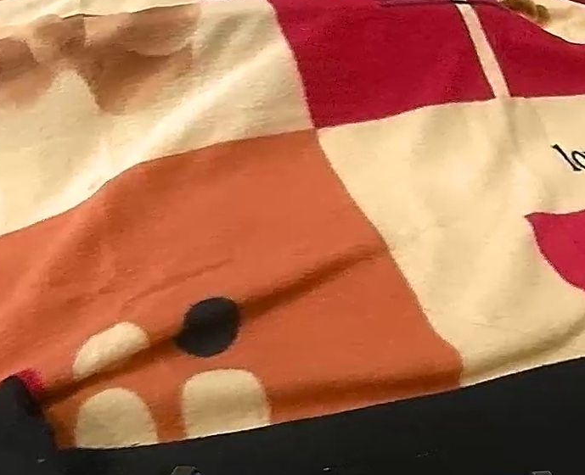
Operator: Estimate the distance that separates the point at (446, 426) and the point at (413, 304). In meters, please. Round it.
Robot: It comes to 0.07 meters.
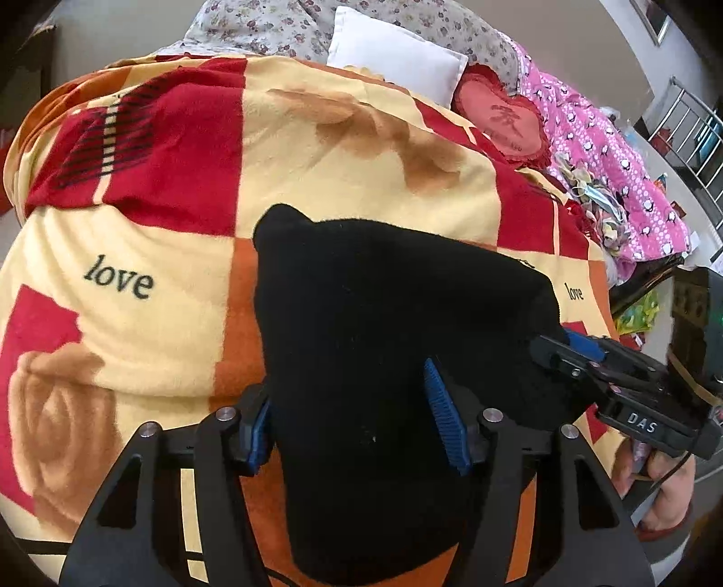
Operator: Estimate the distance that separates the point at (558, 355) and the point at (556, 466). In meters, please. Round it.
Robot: It comes to 0.11 meters.
